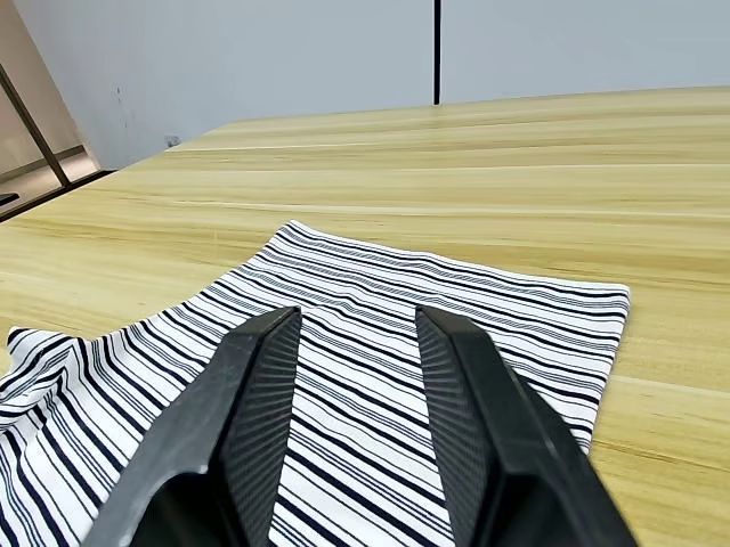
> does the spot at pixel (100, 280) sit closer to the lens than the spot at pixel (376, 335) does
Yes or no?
no
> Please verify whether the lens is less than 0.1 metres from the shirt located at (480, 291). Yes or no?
no
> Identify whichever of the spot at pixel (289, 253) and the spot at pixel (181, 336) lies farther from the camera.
spot at pixel (289, 253)
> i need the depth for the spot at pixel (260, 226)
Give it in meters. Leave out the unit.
0.416
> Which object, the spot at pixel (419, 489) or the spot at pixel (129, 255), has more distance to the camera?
spot at pixel (129, 255)
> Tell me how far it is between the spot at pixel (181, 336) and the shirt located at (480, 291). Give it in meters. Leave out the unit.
0.232
